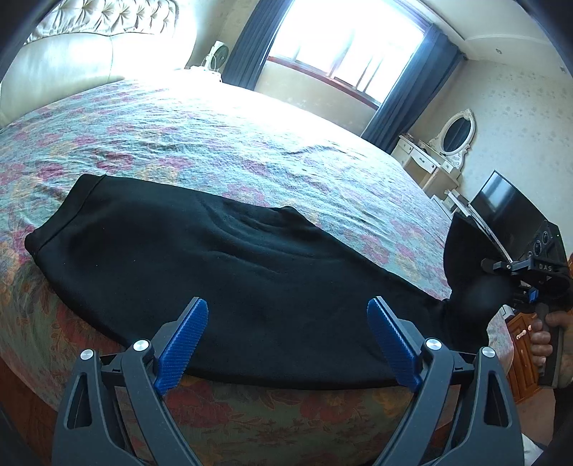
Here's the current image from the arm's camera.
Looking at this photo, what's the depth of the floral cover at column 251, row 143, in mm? ~528 millimetres
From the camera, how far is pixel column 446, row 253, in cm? ~25.3 centimetres
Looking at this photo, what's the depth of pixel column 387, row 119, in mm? ~2605 millimetres
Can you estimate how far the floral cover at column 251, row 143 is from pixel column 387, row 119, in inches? ~117.8 inches
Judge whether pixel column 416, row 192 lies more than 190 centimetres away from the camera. No
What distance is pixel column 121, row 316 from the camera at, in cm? ~12.9 centimetres
